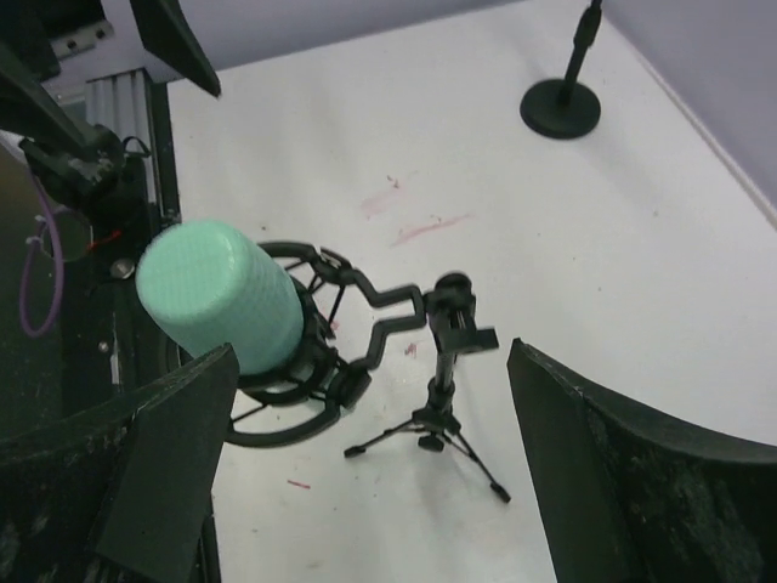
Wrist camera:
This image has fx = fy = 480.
(1) Say whether the tripod seen at [449, 304] is left of the gripper. (yes/no)
Solution: No.
(2) How far away does the tripod seen at [449, 304] sit from the point where this was shot? (in centimeters)
Solution: 20.4
